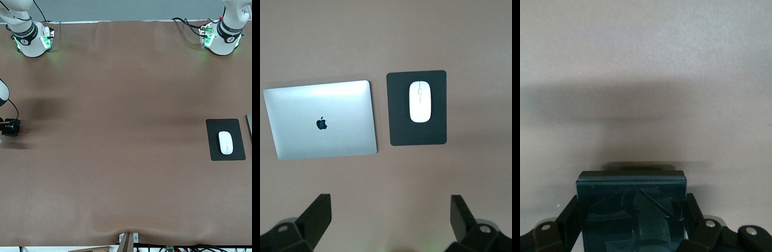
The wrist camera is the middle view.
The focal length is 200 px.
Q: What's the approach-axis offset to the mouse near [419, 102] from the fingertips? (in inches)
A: approximately 16.1in
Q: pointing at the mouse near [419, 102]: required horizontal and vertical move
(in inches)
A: right: 2.1in, then up: 3.8in
